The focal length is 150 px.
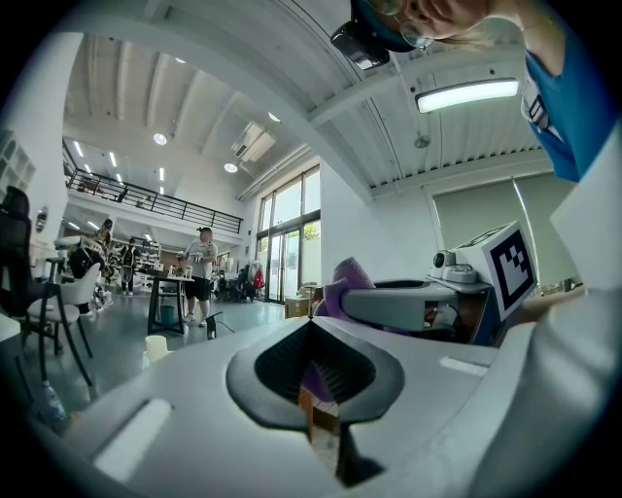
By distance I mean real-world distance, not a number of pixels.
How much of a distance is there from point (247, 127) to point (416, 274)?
583.6 cm

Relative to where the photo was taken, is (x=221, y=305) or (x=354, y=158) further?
(x=221, y=305)

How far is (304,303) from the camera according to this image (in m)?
2.727

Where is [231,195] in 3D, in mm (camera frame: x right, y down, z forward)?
(-3792, -2418, 6370)

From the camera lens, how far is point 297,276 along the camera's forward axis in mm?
4221

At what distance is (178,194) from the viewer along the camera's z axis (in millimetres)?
4554

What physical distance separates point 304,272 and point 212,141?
6075 millimetres

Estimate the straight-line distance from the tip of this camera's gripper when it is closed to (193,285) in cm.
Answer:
282.6

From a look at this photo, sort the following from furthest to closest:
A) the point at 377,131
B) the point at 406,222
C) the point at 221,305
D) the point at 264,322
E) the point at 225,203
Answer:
the point at 225,203 > the point at 221,305 > the point at 264,322 > the point at 406,222 > the point at 377,131

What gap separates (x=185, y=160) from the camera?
4608 mm

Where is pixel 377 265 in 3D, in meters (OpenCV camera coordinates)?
(1.258, 0.373, 2.619)

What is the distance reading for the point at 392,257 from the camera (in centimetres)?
247.0

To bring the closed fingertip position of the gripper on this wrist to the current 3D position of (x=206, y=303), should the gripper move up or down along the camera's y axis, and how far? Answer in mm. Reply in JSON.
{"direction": "down", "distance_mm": 958}

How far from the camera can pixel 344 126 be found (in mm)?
1533

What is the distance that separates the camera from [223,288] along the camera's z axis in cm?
495.2

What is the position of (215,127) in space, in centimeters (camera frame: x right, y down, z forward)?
(-342.7, -422.0, 387.2)

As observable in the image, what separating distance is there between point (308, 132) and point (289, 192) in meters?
4.139

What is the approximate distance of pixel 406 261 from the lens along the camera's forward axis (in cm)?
229.2

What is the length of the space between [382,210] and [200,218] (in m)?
6.553

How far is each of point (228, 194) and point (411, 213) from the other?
7.160 metres

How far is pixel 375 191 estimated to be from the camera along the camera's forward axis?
9.021ft

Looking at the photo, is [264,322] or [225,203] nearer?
[264,322]

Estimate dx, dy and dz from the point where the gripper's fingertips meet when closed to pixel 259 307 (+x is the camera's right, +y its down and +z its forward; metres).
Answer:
(-1.526, 1.783, 3.877)

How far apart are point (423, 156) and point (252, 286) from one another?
18.484 ft

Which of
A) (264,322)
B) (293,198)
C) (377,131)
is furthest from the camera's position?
(293,198)

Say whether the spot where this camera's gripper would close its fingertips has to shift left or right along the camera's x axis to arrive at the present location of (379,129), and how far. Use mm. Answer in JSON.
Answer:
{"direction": "right", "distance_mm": 877}

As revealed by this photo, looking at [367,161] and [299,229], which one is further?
[299,229]
